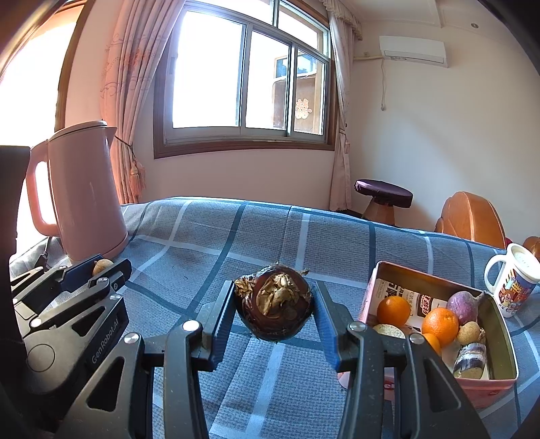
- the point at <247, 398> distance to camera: 0.12 metres
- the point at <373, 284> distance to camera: 0.19 metres
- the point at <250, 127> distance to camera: 1.35 metres
